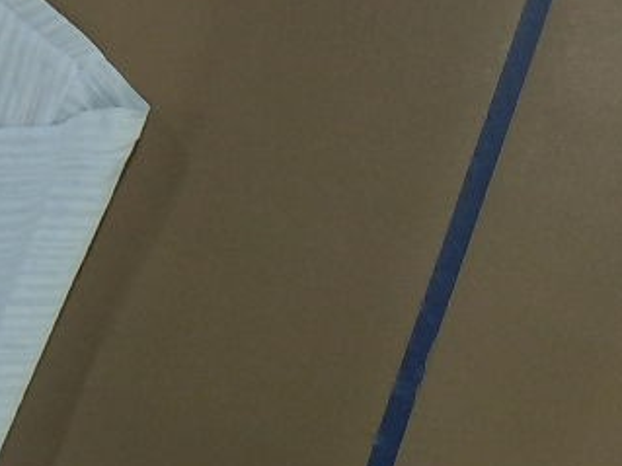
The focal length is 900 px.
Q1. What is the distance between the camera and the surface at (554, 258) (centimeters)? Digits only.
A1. 35.3

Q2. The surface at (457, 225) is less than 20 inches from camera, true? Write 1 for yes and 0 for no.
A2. 1

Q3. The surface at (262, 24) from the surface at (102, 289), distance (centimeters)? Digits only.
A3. 12.6

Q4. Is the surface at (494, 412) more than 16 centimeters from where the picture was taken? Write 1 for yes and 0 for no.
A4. 1

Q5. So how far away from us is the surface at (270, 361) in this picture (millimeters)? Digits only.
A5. 353

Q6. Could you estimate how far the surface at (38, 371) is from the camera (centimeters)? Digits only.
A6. 36.0

